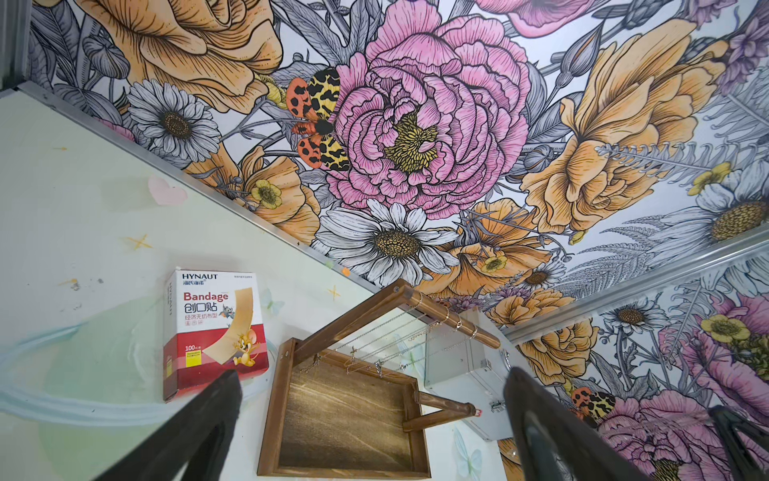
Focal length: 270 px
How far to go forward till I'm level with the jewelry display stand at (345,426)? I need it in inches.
7.6 in.

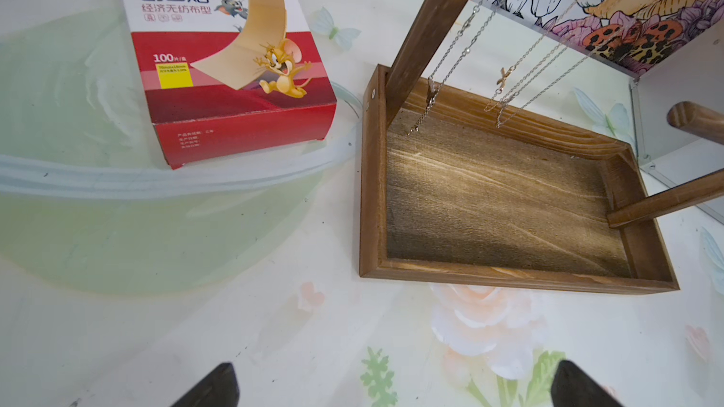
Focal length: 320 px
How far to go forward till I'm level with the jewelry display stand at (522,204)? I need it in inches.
8.3 in.

